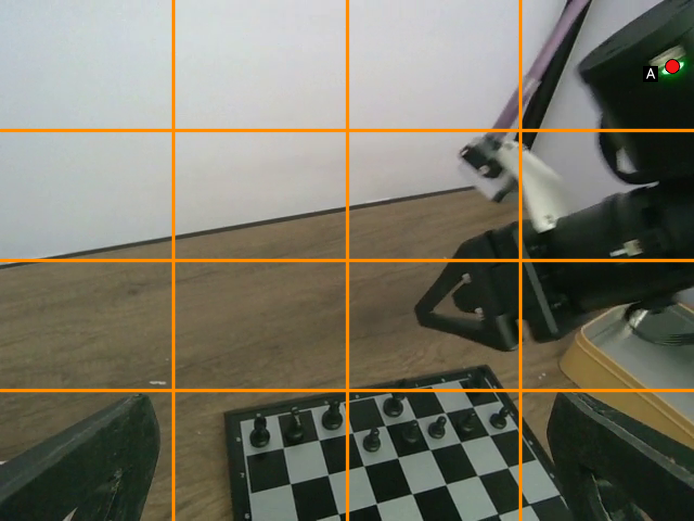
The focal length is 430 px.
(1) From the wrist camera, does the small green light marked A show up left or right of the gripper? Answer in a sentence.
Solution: The side of the gripper that the small green light marked A is on is the right.
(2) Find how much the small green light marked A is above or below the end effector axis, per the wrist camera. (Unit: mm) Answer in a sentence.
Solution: Viewed through the wrist-mounted camera, the small green light marked A is displaced vertically from the gripper's boresight by 72 millimetres up.
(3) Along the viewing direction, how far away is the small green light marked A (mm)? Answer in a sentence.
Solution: The distance between the lens and the small green light marked A is 155 millimetres.
